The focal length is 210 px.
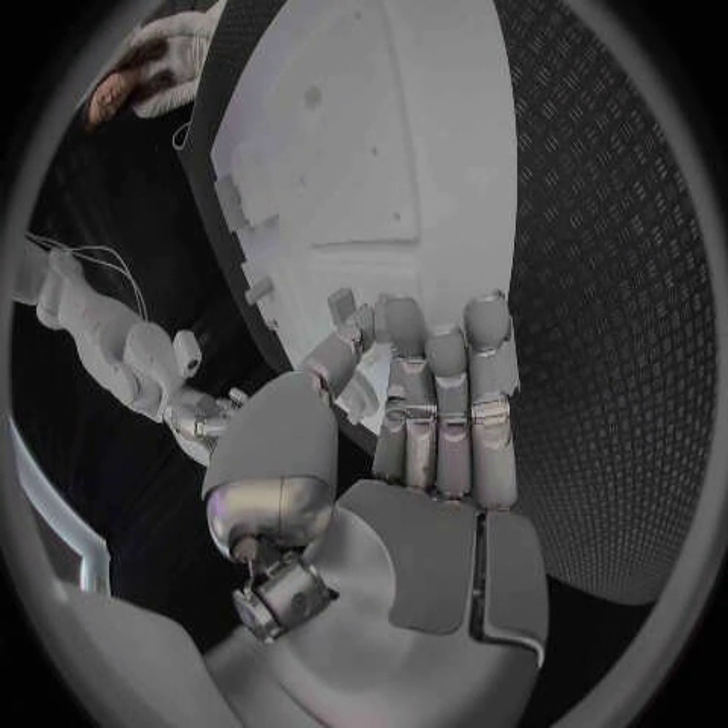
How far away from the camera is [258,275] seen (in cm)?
26.6

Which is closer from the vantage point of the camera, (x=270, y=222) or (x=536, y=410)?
(x=536, y=410)

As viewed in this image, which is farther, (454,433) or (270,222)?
(270,222)

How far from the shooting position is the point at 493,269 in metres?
0.090

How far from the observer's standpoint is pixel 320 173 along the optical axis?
11.5 centimetres

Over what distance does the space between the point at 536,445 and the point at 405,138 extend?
18.0 cm

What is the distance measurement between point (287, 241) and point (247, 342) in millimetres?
1192

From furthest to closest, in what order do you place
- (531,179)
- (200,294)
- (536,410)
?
(200,294)
(536,410)
(531,179)

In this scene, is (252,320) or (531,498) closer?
(531,498)

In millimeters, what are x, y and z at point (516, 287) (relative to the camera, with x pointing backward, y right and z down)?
(-89, 76, -32)

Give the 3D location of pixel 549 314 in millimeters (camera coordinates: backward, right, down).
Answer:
(-82, 93, -21)

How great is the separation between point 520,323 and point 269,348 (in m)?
0.573

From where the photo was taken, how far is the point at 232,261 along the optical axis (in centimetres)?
38.8

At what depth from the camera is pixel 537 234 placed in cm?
6.9

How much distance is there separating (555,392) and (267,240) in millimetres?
299

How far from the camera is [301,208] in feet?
0.482

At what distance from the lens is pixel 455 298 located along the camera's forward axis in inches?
4.43

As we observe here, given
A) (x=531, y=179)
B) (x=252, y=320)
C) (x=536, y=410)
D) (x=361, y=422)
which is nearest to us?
(x=531, y=179)

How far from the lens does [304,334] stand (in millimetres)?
282

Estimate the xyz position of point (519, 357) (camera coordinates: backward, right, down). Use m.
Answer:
(-0.105, 0.090, -0.004)

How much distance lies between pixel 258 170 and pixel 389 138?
14.9 centimetres

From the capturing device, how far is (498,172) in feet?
0.215

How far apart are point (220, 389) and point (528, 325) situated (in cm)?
143.4
